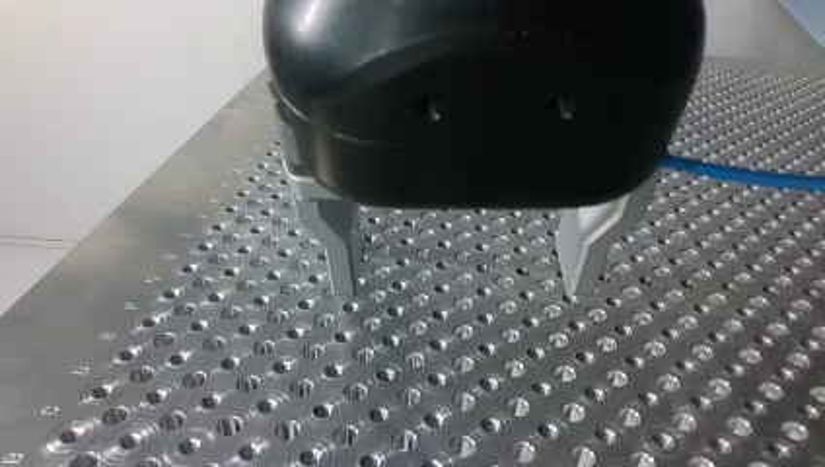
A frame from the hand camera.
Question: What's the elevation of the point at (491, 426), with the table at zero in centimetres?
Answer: 0.0 cm

